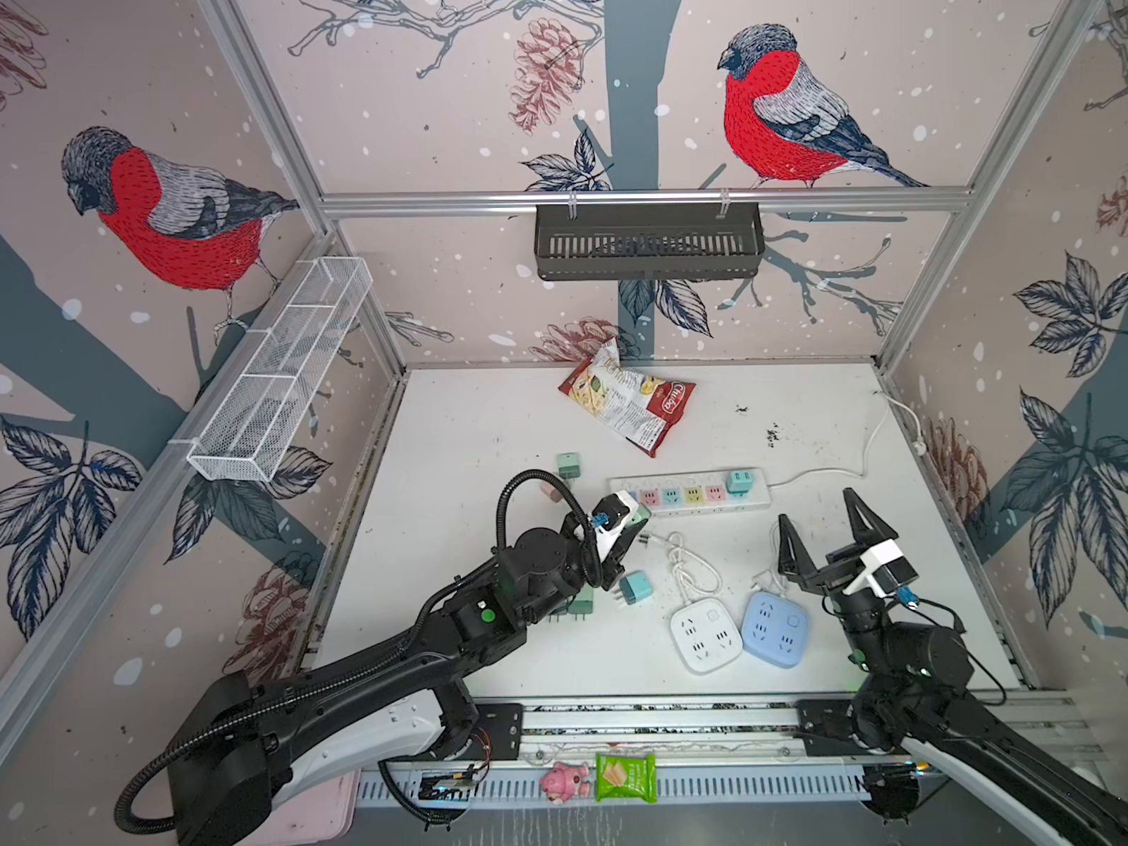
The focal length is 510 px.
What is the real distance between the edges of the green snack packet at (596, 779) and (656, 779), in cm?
8.3
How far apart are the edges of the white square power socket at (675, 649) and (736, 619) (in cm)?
10.8
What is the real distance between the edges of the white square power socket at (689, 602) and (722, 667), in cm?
10.4
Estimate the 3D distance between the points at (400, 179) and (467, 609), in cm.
76.4
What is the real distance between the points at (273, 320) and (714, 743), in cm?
92.3
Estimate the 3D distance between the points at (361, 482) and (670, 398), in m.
0.68
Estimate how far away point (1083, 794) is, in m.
0.51
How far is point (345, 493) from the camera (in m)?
1.07
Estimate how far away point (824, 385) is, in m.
1.19
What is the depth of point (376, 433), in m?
1.18
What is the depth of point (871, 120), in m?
0.86
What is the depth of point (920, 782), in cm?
70.7
